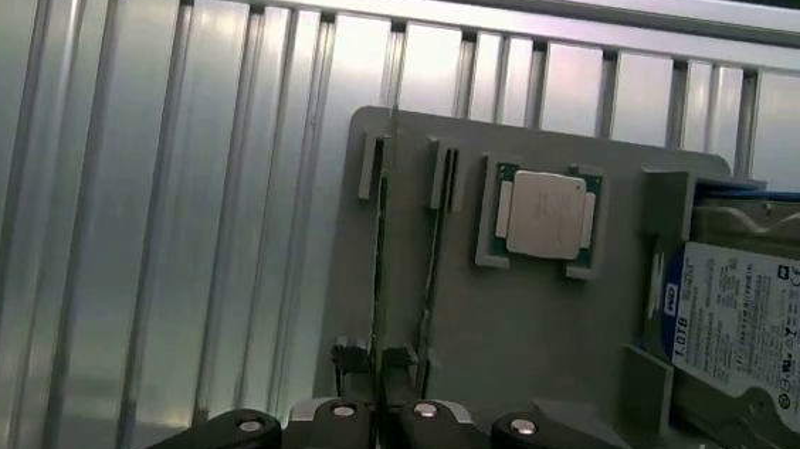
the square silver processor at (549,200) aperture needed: 38 millimetres
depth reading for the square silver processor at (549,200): 282 millimetres
